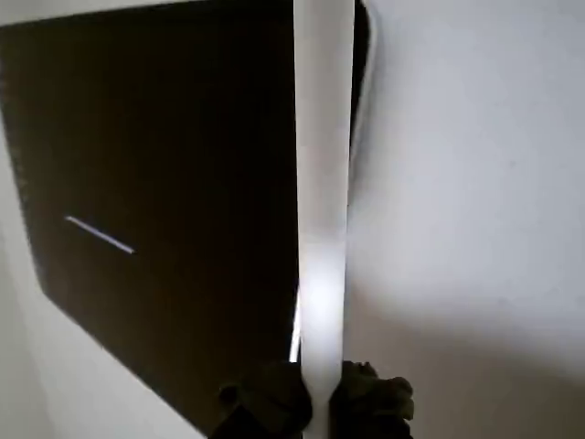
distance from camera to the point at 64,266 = 11 inches
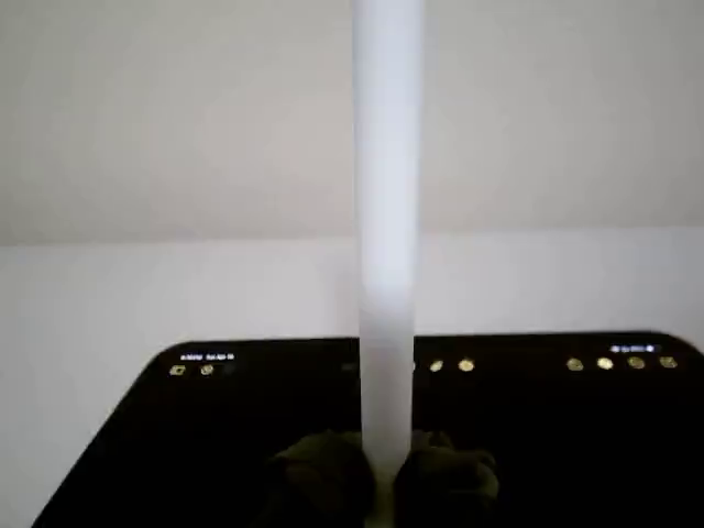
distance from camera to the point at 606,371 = 5 inches
